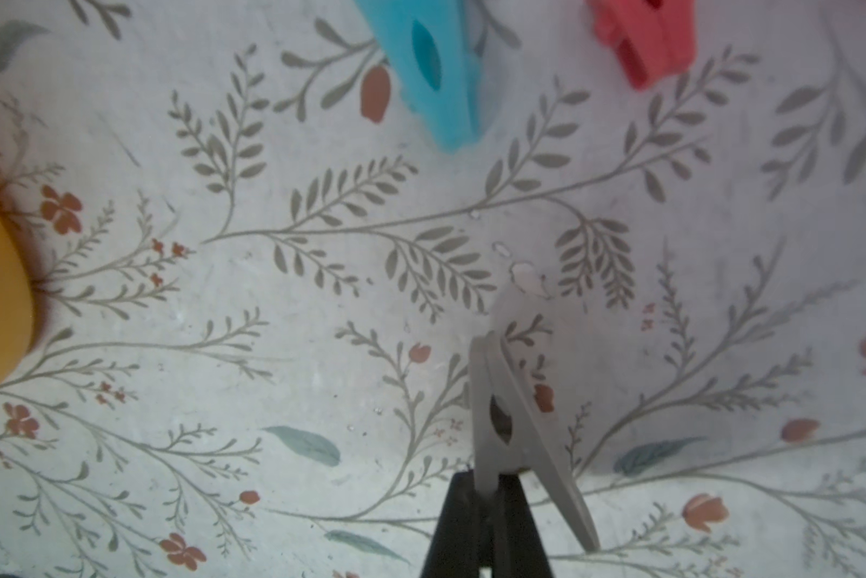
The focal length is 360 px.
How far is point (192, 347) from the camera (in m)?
0.112
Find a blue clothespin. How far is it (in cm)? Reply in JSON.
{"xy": [415, 10], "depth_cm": 6.7}
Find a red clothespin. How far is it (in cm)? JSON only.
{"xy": [642, 3], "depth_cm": 6.1}
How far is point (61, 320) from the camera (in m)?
0.118
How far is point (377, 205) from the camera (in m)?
0.090
